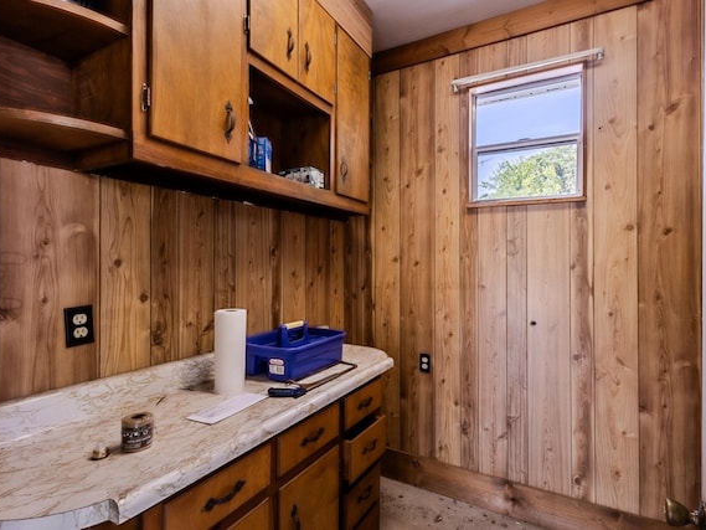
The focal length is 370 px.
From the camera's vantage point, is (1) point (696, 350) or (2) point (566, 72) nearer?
(1) point (696, 350)

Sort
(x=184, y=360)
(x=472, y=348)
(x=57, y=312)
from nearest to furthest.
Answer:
(x=57, y=312), (x=184, y=360), (x=472, y=348)

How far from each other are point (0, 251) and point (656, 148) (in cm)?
258

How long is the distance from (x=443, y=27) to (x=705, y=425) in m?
2.28

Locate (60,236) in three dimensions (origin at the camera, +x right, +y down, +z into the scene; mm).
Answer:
(-919, -90, 1212)

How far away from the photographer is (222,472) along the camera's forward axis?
101 centimetres

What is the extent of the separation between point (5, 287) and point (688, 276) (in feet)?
8.51

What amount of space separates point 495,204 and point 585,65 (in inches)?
32.1

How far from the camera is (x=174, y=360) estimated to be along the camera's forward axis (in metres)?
1.51

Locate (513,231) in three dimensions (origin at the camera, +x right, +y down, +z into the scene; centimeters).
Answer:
(90, -19, 206)

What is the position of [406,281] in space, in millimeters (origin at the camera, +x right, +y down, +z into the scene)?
(351, 104, 2407)

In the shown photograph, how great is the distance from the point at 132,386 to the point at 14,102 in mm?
938

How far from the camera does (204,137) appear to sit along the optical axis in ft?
4.17

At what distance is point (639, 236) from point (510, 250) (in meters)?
0.60

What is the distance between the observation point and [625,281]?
1.78 m

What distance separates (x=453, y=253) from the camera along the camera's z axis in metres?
2.24

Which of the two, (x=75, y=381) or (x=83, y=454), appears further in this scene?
(x=75, y=381)

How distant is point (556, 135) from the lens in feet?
6.55

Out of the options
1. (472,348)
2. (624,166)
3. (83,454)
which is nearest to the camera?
(83,454)

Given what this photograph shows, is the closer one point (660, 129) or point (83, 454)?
point (83, 454)

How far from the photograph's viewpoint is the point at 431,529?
6.39ft

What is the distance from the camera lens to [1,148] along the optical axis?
109 cm

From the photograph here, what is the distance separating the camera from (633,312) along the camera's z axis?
5.79ft
